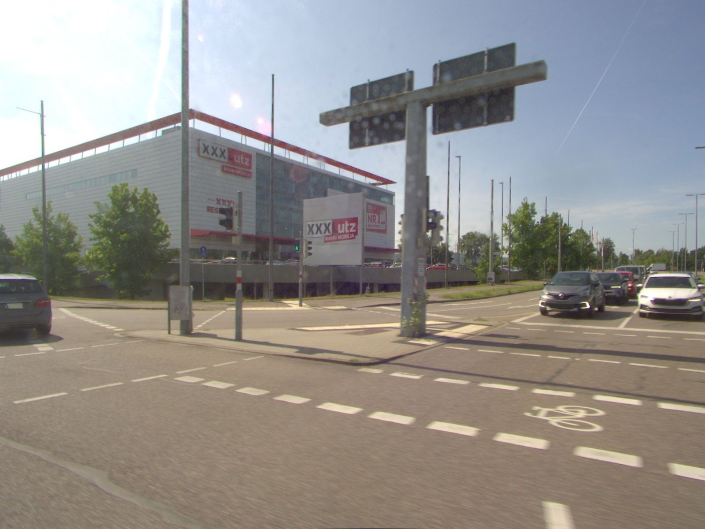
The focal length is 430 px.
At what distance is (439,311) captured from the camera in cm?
1806

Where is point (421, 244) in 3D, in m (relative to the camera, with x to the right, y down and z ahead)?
(1.71, -0.48, 10.63)

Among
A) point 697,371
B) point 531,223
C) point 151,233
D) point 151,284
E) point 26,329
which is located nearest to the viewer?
point 697,371

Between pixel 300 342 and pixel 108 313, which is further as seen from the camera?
pixel 108 313

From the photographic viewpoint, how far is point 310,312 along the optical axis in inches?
714

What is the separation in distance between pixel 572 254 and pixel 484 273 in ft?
99.8

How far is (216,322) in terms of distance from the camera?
47.3ft

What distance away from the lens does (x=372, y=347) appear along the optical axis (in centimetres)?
928

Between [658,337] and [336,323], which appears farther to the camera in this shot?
[336,323]

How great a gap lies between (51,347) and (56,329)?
209 centimetres

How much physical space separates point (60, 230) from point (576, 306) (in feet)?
134

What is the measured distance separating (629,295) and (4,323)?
25.1 metres

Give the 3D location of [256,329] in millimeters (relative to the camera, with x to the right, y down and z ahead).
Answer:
(-2729, 1799, 12474)

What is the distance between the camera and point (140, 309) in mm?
19825

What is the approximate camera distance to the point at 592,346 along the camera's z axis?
9420mm

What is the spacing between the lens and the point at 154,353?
29.1ft

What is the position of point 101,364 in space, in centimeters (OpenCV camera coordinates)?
(-439, 169, 774)

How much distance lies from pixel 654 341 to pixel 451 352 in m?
5.03

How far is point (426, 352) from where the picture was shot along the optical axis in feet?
29.3

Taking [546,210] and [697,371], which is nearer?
[697,371]

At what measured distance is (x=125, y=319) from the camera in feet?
50.3

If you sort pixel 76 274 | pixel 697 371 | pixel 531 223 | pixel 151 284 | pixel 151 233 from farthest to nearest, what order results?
1. pixel 531 223
2. pixel 76 274
3. pixel 151 284
4. pixel 151 233
5. pixel 697 371

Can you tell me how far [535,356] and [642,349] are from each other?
2.55 metres
